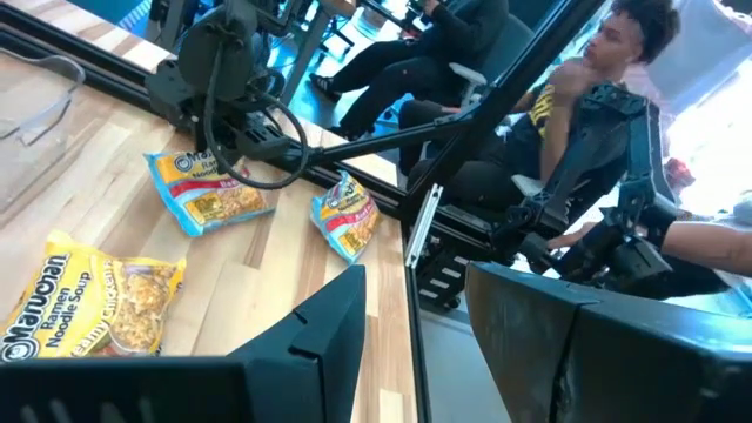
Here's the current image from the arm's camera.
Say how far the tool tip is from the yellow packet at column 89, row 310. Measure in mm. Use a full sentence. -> The yellow packet at column 89, row 310 sits 348 mm from the gripper's fingertips.
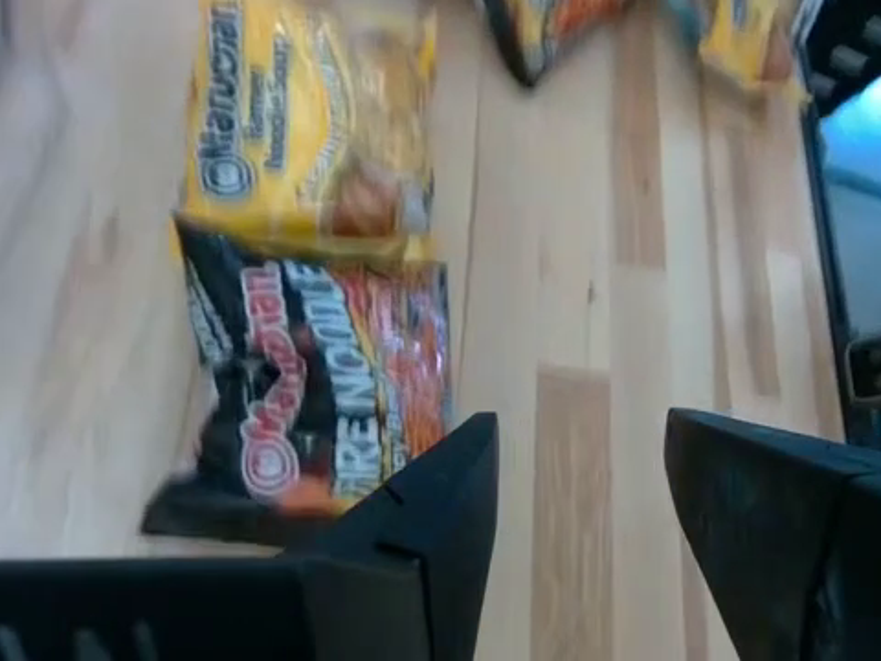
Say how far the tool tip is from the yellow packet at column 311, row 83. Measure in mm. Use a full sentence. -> The yellow packet at column 311, row 83 sits 249 mm from the gripper's fingertips.
